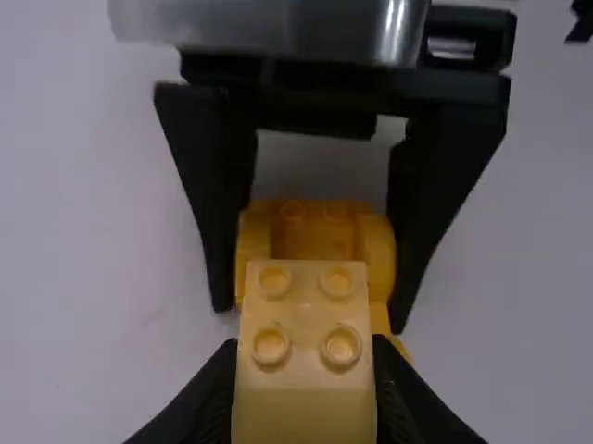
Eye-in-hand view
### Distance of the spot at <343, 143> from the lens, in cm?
I'd estimate 19.3cm.

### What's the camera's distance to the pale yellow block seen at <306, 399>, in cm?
Somewhere near 8.0cm.

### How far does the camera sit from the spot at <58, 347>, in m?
I'd say 0.136m.

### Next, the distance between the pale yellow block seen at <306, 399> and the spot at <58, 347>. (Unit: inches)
My estimate is 4.3in.

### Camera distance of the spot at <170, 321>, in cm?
Roughly 14.3cm.

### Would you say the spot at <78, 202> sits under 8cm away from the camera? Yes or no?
no

